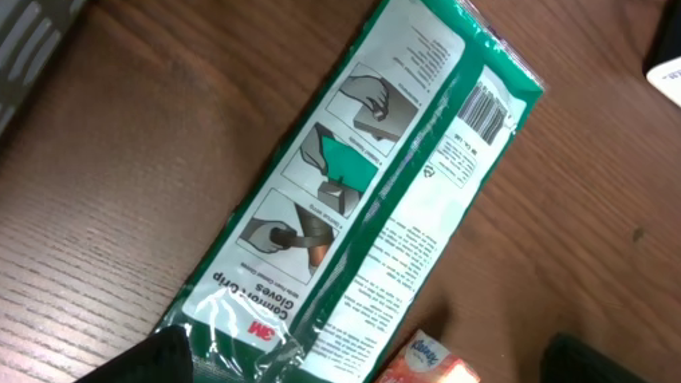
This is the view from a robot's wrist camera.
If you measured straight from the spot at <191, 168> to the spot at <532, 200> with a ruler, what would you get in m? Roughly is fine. 0.25
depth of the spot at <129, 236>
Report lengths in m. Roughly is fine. 0.25
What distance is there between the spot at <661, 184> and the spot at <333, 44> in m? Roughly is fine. 0.33
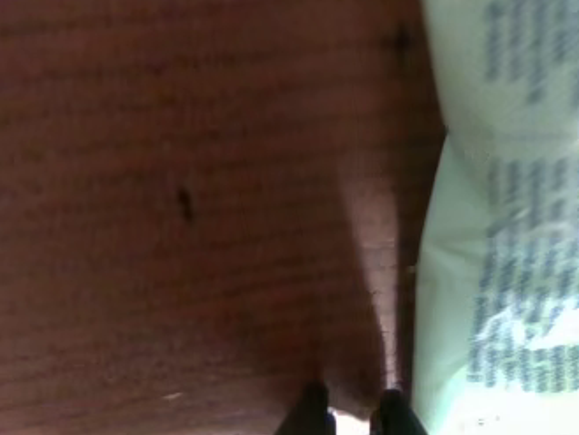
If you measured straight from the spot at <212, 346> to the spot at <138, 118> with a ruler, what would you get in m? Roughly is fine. 0.04
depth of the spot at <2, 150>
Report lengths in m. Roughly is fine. 0.08
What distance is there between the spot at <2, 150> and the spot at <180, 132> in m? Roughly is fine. 0.02
